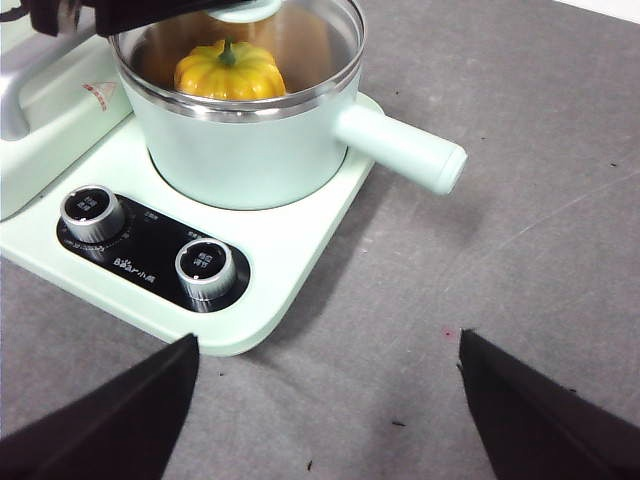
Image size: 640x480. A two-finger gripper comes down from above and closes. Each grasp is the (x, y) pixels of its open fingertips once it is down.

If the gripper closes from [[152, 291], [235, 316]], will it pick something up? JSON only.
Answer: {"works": false, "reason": "slips"}

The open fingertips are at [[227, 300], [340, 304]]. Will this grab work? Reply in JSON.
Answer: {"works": false, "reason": "misses"}

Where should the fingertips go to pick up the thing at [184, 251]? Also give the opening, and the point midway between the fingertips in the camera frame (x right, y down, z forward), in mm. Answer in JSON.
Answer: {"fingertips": [[167, 264], [248, 285]], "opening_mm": 53, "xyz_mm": [-74, 22, 278]}

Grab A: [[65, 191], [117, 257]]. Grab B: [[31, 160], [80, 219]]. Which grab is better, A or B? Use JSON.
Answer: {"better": "A", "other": "finger_hits_object"}

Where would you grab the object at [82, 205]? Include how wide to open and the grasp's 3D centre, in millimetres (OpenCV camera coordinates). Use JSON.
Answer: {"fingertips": [[63, 193], [134, 247]], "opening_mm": 70, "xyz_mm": [-150, -12, 296]}

